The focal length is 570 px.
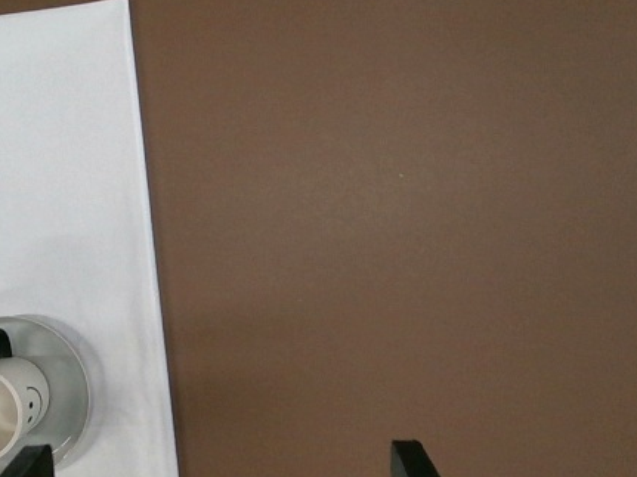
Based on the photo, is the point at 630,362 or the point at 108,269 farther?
the point at 630,362

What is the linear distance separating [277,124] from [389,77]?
0.137 metres

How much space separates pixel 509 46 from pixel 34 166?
553mm

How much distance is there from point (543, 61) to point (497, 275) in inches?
9.65

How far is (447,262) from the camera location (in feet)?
2.150

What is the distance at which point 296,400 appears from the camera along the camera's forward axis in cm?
64.1

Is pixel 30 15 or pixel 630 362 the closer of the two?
pixel 30 15

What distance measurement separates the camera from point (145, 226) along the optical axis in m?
0.631

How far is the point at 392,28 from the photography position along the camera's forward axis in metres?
0.655

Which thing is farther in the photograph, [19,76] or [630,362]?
[630,362]

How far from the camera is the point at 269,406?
0.639 m

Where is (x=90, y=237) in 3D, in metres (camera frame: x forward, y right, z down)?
(0.627, -0.259, -0.002)

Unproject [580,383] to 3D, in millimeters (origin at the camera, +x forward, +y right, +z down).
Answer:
(664, 289, 162)

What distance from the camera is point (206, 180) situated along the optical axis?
2.092ft

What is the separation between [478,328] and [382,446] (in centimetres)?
17.0

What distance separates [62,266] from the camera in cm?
62.5

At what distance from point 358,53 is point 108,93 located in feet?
0.939

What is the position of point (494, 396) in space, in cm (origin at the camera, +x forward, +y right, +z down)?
(65.7, 19.4, 17.7)

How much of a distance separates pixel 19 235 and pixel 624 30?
72.0 cm

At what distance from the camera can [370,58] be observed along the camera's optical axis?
0.652 m

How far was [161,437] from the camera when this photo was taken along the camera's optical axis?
629mm
